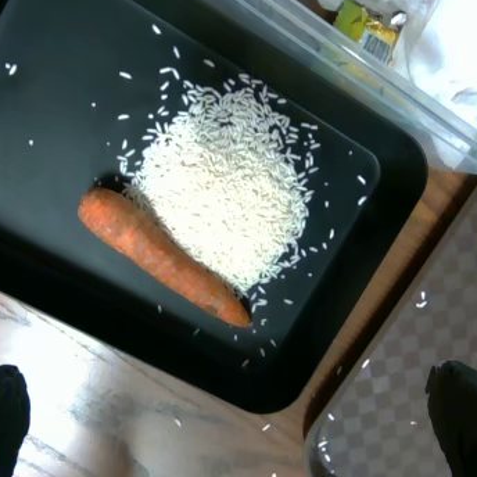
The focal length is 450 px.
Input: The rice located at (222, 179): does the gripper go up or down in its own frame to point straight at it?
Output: down
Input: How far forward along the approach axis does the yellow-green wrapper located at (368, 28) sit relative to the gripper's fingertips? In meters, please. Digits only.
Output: 0.204
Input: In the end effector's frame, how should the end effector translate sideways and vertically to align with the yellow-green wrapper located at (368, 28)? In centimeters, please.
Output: right by 8.0, up by 6.2
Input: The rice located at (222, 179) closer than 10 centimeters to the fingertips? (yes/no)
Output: No.
